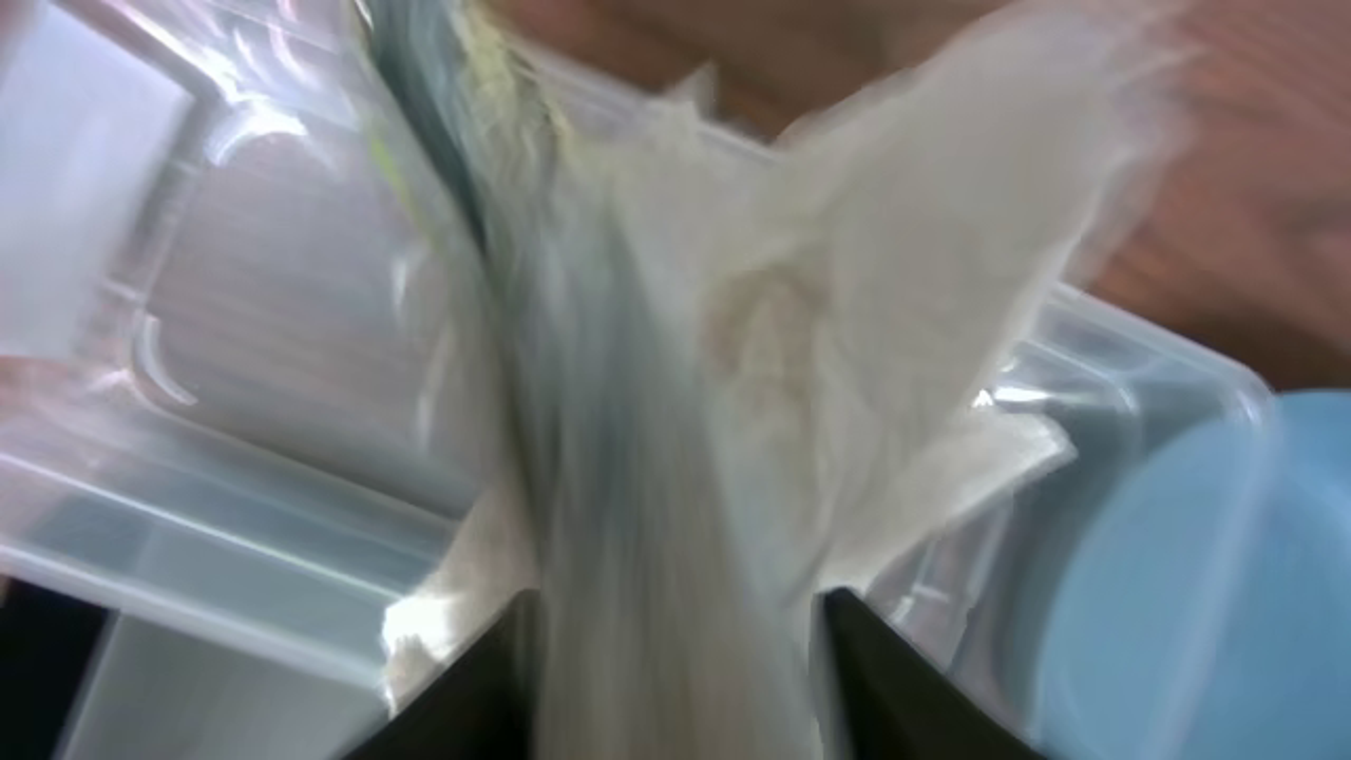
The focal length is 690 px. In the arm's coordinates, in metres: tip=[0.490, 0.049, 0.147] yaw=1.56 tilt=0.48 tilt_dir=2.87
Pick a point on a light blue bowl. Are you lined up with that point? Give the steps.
Light blue bowl: at (1147, 693)
Going straight down, the gripper lands at: (620, 479)
Offset right in the image ≈ 0.209 m
Offset up in the image ≈ -0.086 m
Image right, in the arm's axes = (cos(yaw), sin(yaw)) = (cos(1.56), sin(1.56)) = (0.011, 1.000)
Image up, in the arm's axes = (-sin(yaw), cos(yaw)) = (-1.000, 0.011)
Move = offset right × image right + offset up × image up = 0.209 × (0.011, 1.000) + (-0.086) × (-1.000, 0.011) = (0.088, 0.208) m
Target = tip + move = (0.490, 0.049) + (0.088, 0.208) = (0.578, 0.257) m
Distance to move = √(0.088² + 0.208²) = 0.226 m
Lined up (within 0.02 m)? 0.226 ≥ 0.02, so no
